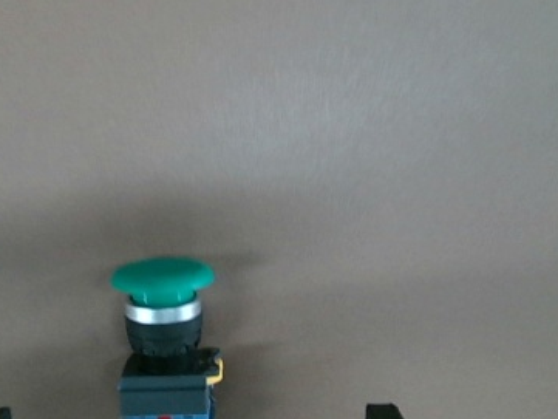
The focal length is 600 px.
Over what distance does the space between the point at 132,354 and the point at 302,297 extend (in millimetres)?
74

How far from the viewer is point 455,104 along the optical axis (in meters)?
0.247

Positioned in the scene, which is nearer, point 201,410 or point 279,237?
point 201,410

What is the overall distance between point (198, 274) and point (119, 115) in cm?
7.1

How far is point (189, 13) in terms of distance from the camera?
0.769ft

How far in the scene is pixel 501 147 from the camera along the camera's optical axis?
0.820ft

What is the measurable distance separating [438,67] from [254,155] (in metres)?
0.082

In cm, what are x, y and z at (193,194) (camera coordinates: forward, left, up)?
(24.0, 3.5, 0.6)

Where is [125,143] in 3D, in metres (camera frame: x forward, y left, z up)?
(0.236, 0.062, 0.027)

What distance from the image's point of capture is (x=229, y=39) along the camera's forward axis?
23.7cm

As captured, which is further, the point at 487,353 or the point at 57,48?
the point at 487,353

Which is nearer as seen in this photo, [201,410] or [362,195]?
[201,410]

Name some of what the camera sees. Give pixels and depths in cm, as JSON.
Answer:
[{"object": "button", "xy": [166, 371], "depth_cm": 22.4}]

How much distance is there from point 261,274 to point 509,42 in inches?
5.39

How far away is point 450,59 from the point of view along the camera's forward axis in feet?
0.805

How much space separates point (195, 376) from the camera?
8.74 inches

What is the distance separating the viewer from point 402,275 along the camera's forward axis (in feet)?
0.820

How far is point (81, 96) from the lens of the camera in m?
0.233
